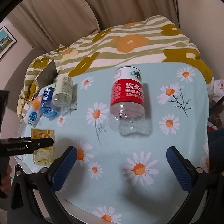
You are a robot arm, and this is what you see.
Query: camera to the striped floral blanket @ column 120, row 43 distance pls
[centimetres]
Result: 69.2 cm
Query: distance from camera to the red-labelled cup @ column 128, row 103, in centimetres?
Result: 16.3 cm
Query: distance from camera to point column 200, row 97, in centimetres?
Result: 15.0 cm
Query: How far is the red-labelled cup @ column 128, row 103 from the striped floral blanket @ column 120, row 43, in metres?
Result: 0.741 m
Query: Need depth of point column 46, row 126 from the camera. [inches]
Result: 12.7 in
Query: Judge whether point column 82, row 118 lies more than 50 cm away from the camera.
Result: no
